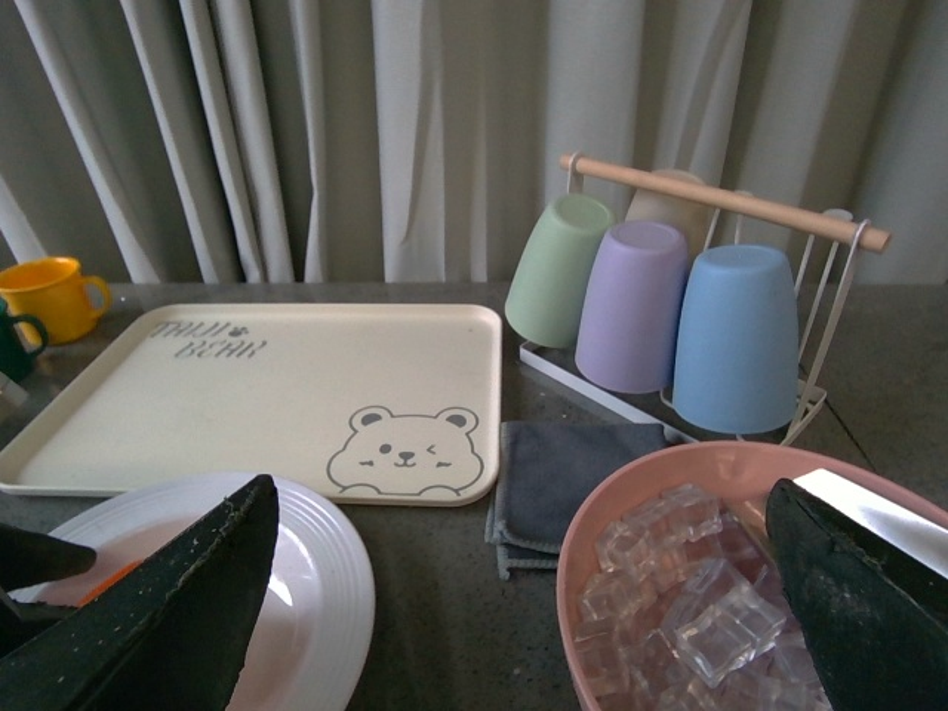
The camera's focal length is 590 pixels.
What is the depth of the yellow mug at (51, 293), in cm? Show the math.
Real span ≈ 6.8 cm
Opposite edges: (34, 315), (78, 261)
Span in pixels = sqrt((78 - 34)^2 + (315 - 261)^2) = 70 px
Distance = focal length * real span / span in pixels = 590 * 6.8 / 70 = 57.3 cm
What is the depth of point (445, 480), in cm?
42.1
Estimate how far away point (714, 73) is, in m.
0.531
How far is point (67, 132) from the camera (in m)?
0.628
